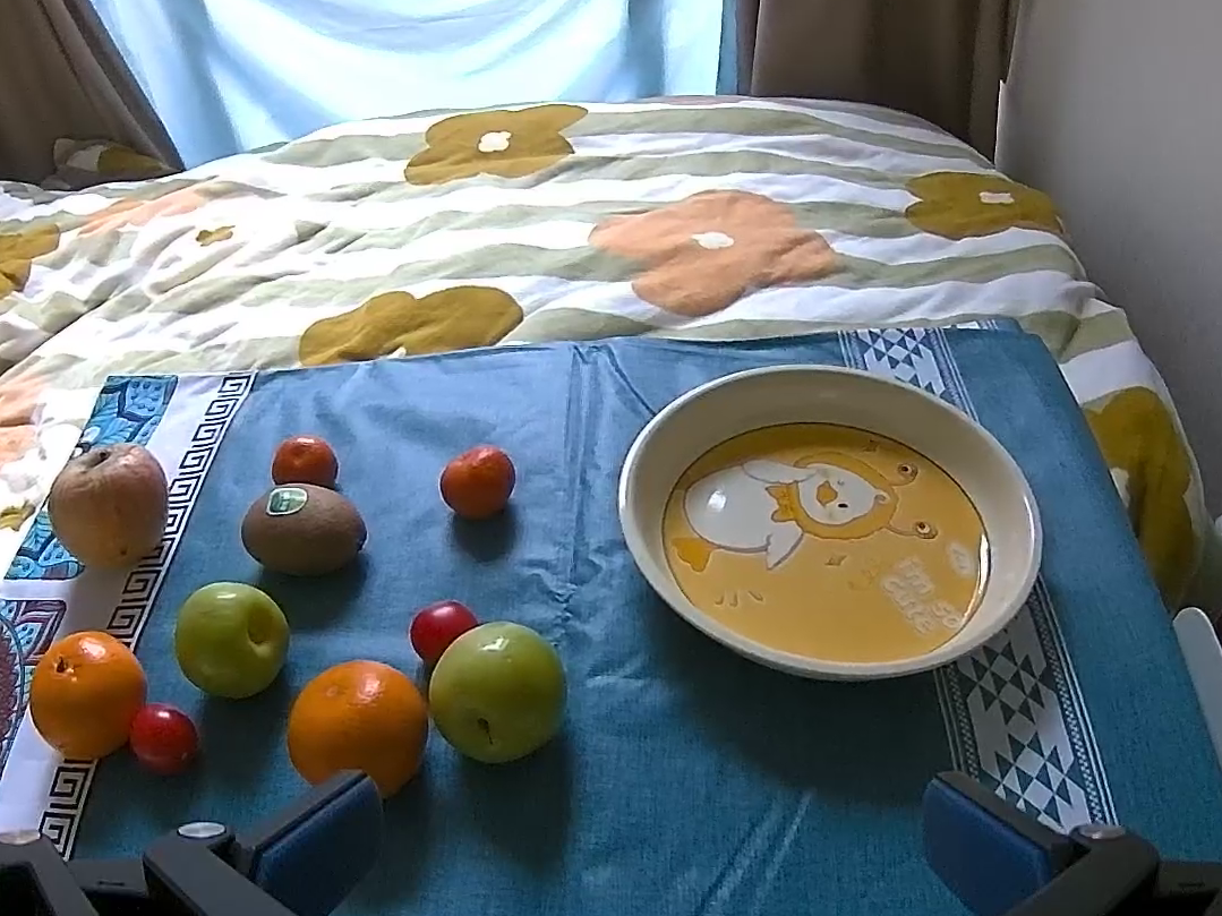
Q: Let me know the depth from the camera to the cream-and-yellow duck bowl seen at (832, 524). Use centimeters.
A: 41.2 cm.
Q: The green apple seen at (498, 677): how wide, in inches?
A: 2.2 in.
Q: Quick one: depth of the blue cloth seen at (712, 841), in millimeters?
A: 315 mm.
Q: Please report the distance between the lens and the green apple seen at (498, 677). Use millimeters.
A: 318 mm.
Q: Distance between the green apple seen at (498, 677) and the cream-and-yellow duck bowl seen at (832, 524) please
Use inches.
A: 7.4 in.
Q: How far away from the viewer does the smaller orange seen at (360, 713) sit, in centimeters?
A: 31.1 cm.
